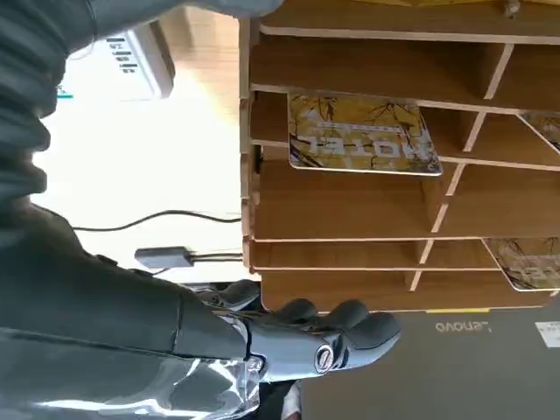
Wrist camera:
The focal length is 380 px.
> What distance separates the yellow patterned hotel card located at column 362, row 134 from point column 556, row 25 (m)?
Approximately 0.086 m.
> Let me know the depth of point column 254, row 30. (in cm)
I'd estimate 14.2 cm.
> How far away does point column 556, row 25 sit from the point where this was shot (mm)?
Point column 556, row 25 sits about 136 mm away.
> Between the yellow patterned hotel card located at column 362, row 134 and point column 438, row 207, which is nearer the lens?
the yellow patterned hotel card located at column 362, row 134
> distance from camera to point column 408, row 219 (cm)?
Approximately 20.5 cm.
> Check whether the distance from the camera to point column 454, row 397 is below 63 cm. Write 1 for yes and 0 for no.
1
